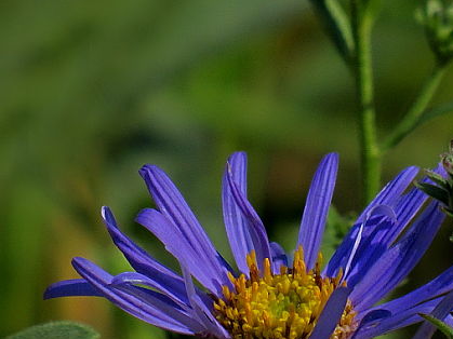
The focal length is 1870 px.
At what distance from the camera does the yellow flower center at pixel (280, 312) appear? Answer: roughly 159 millimeters
